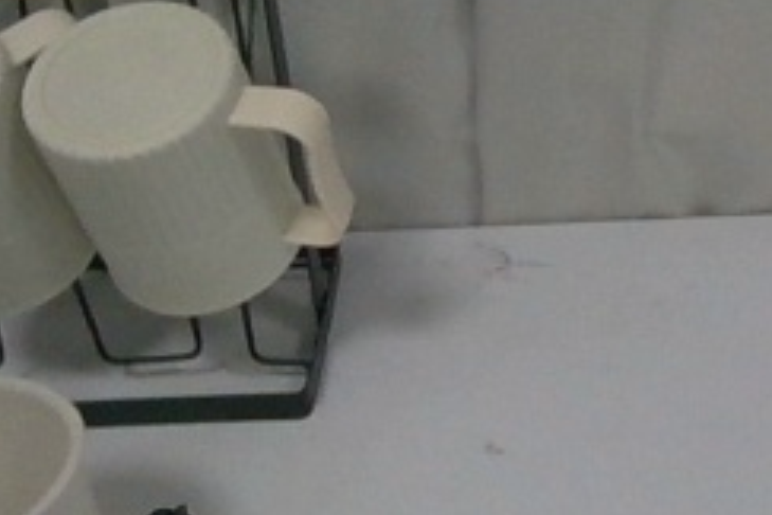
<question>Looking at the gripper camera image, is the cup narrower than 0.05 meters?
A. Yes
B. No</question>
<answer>B</answer>
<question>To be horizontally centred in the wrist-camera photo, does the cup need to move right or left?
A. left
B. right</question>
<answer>B</answer>
